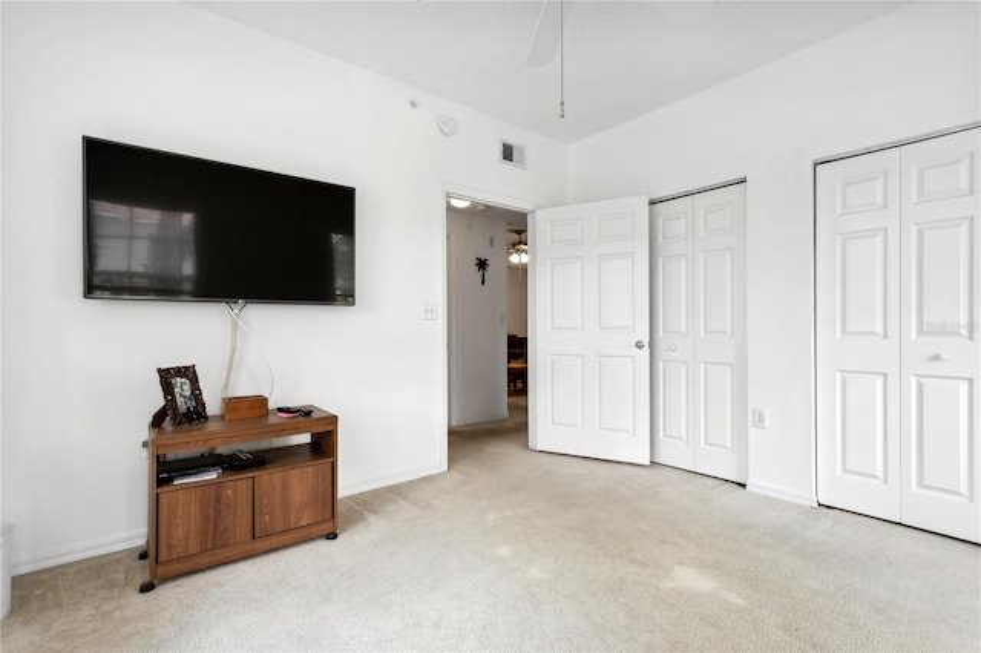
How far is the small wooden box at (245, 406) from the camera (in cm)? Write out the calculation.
Opposite edges: (222, 409), (269, 406)
Actual size ~ 22.5 cm
Apparent size = sqrt((269 - 222)**2 + (409 - 406)**2) = 47 px
Focal length ~ 470 px
Depth = focal length * actual size / apparent size = 470 * 22.5 / 47 = 225.0 cm
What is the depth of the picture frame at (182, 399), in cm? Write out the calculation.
Opposite edges: (177, 365), (187, 424)
Actual size ~ 27.3 cm
Apparent size = sqrt((187 - 177)**2 + (424 - 365)**2) = 60 px
Depth = focal length * actual size / apparent size = 470 * 27.3 / 60 = 213.8 cm
